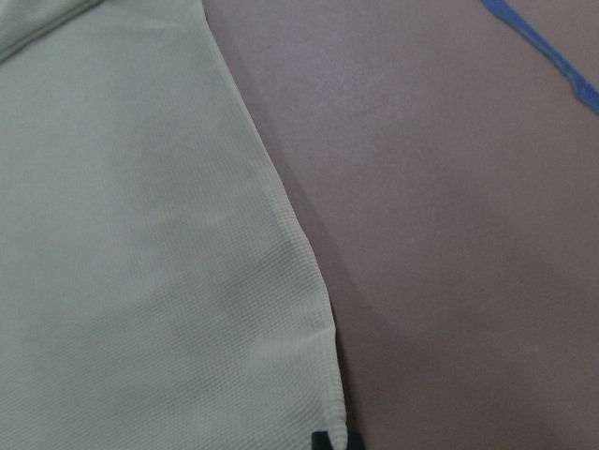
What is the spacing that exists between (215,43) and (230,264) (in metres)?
0.148

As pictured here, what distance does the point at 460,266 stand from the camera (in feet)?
0.635

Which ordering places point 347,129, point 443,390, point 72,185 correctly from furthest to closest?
1. point 72,185
2. point 347,129
3. point 443,390

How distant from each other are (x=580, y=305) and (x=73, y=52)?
344 mm

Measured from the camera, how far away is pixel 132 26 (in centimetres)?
30.3

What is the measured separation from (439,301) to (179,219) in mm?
141

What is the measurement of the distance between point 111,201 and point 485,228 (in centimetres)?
20.4

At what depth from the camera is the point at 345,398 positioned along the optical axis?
0.187 meters

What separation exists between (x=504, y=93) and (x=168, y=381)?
0.218 meters

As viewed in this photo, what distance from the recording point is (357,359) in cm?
19.1

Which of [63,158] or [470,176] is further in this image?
[63,158]

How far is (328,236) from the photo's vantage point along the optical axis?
0.214 meters

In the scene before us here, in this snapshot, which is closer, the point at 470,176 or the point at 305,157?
the point at 470,176

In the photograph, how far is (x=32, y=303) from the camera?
0.802ft

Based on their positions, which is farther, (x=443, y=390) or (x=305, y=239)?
(x=305, y=239)

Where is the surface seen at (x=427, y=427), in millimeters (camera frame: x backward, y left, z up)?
(-176, -51, -83)

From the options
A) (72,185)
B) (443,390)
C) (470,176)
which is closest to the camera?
(443,390)

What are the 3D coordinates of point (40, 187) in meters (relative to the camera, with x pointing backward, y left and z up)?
(-0.273, 0.164, 0.023)

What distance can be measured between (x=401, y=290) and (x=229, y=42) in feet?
0.619

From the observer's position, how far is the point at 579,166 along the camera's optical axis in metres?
0.195

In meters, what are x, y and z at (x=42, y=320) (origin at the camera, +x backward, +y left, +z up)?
(-0.239, 0.143, -0.053)

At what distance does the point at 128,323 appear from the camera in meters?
0.224

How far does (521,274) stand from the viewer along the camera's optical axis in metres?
0.186
